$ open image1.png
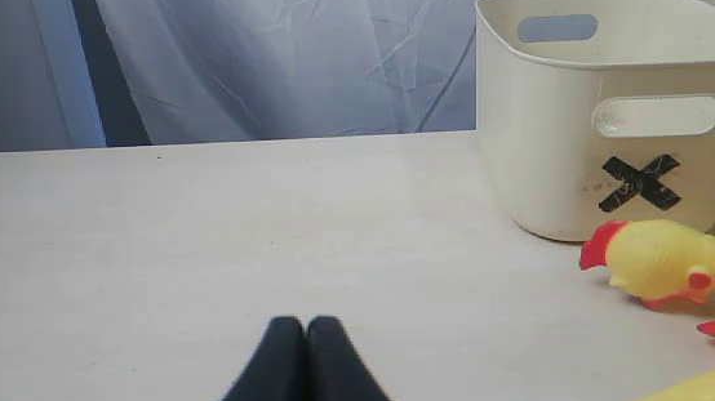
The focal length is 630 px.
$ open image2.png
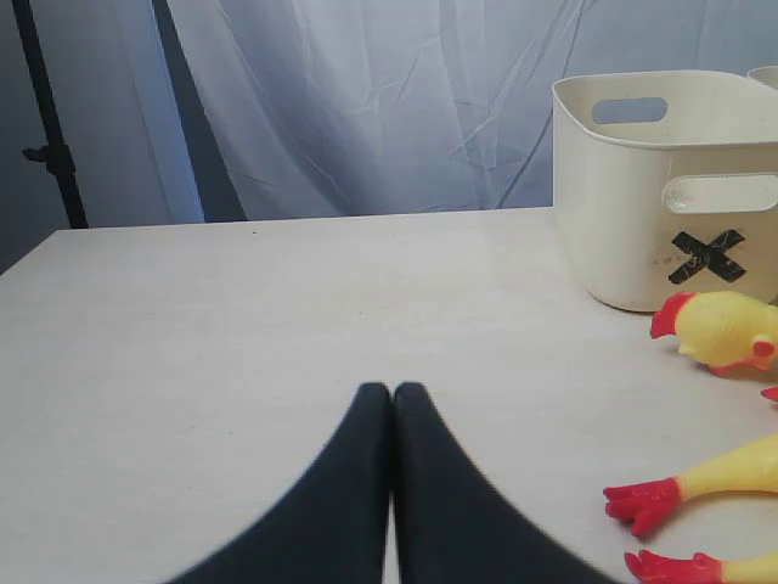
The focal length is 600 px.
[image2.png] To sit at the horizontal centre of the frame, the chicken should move left.
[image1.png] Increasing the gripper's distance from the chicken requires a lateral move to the left.
